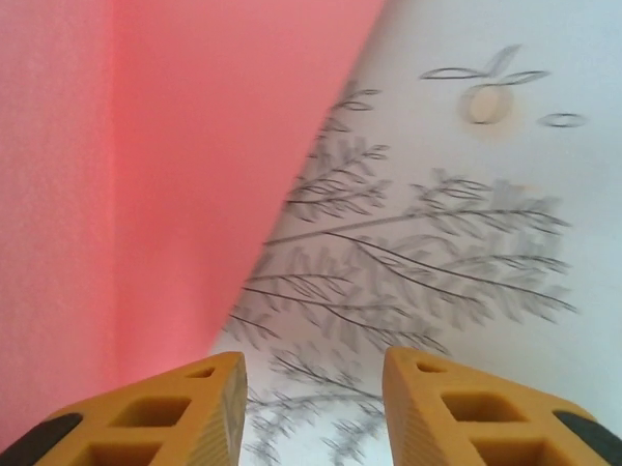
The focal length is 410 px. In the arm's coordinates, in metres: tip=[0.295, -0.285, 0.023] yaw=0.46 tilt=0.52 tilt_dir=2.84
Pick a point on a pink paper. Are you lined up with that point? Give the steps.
Pink paper: pixel (229, 62)
Going straight down, the gripper lands at: (335, 346)
Gap right in the image: about -0.027 m
Gap up in the image: about 0.075 m
Image right, in the arm's axes = (cos(yaw), sin(yaw)) = (cos(0.46), sin(0.46)) = (0.896, 0.444)
Image up, in the arm's axes = (-sin(yaw), cos(yaw)) = (-0.444, 0.896)
Move = gap right * image right + gap up * image up = -0.027 * (0.896, 0.444) + 0.075 * (-0.444, 0.896) = (-0.057, 0.055) m
Target = tip + move = (0.295, -0.285) + (-0.057, 0.055) = (0.238, -0.230) m
Distance to move = sqrt((-0.057)^2 + 0.055^2) = 0.079 m
Lined up (within 0.02 m)? 0.079 >= 0.02, so no
